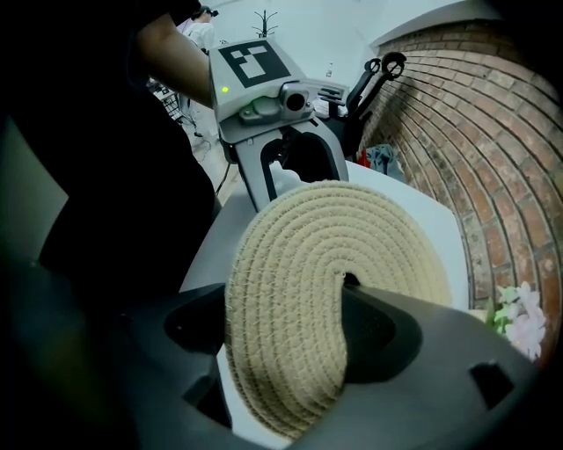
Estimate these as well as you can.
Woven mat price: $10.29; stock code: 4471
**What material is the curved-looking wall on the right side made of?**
Brick

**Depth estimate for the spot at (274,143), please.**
4.9 in

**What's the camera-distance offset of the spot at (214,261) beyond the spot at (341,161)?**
1.7 in

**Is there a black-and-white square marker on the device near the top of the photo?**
Yes, the device has a black-and-white square marker on it.

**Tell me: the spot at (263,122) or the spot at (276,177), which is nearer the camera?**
the spot at (263,122)

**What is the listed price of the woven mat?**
$10.29

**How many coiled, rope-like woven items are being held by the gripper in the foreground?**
One

